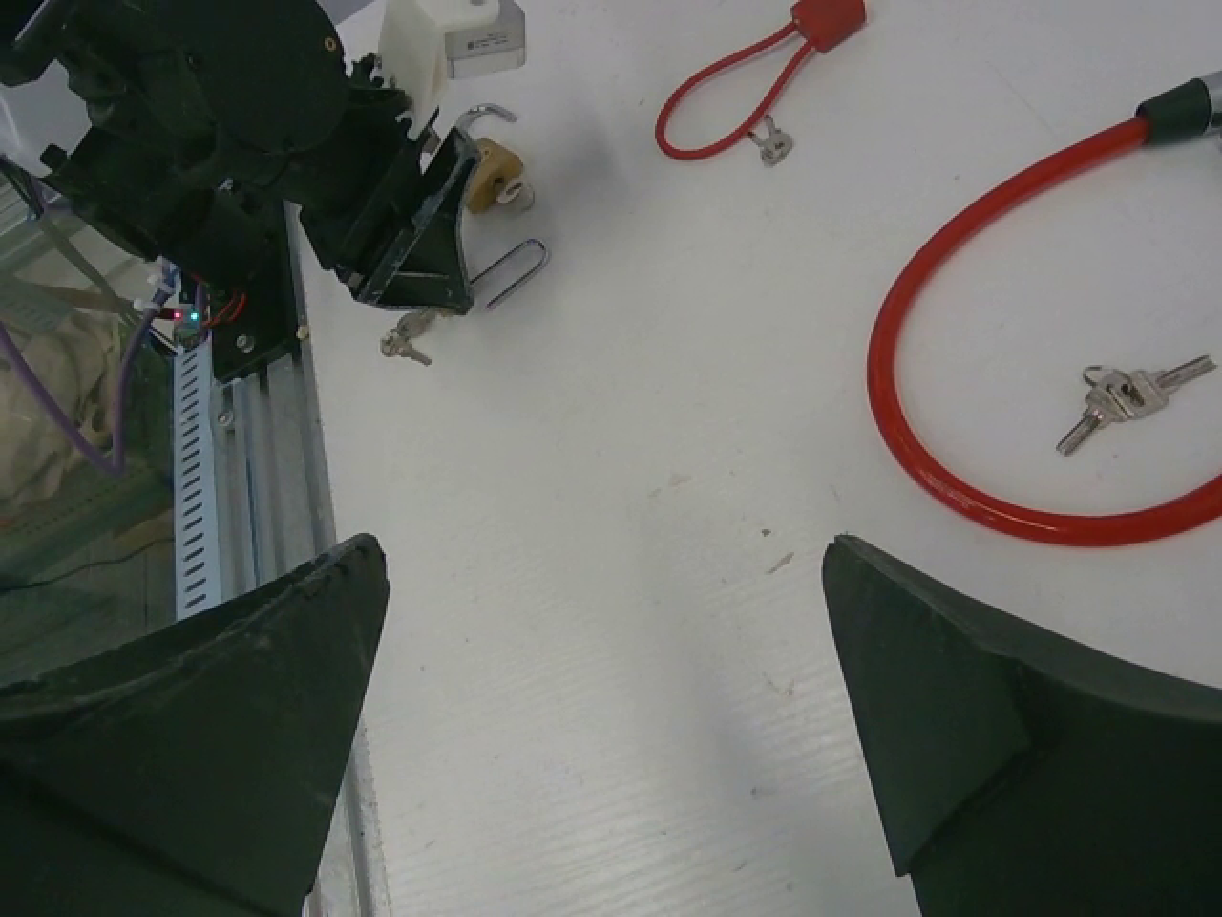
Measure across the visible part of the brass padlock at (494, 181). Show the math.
Physical span ≈ 4.0 cm
Edges: (490, 206), (502, 147)
Apparent span = √((502 - 490)² + (206 - 147)²) = 60 px
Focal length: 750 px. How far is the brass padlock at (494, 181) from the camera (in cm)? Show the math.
Distance from the camera = focal length · physical span / apparent span = 750 · 4.0 / 60 = 50.0 cm
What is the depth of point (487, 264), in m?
0.479
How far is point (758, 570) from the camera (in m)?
0.343
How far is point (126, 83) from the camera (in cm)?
27.1
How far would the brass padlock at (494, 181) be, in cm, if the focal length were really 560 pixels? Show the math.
Distance from the camera = focal length · physical span / apparent span = 560 · 4.0 / 60 = 37.3 cm
